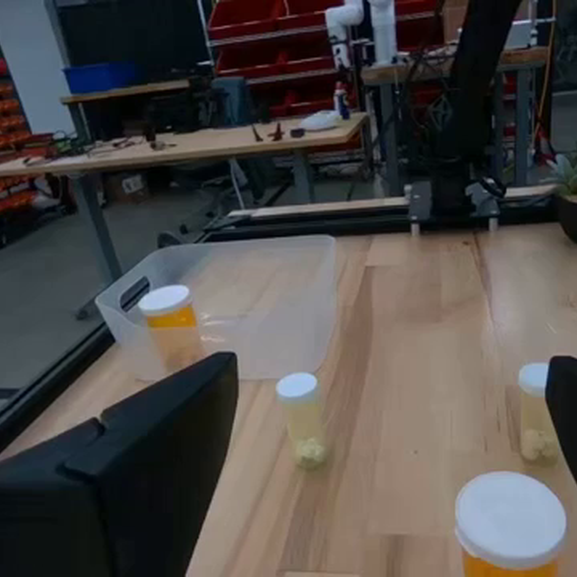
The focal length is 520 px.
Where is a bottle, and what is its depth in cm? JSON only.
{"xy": [510, 521], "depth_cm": 21.3}
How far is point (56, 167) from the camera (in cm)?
235.8
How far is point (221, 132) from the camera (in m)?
2.65
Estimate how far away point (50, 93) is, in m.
4.04
